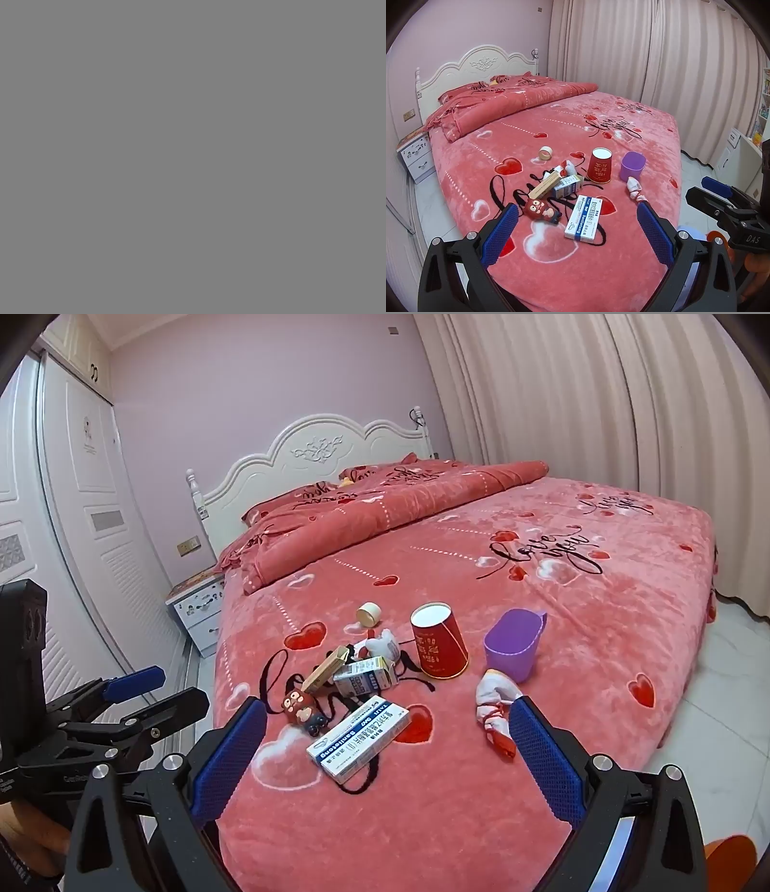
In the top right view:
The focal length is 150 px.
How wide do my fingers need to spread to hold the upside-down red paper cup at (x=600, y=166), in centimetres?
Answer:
5.8
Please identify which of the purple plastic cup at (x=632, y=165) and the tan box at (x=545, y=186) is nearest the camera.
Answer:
tan box
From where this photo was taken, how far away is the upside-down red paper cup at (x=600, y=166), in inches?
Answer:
14.6
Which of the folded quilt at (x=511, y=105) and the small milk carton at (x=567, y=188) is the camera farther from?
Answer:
folded quilt
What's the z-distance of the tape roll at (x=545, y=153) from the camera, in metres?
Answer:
0.467
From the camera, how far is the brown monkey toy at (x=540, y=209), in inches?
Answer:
11.2
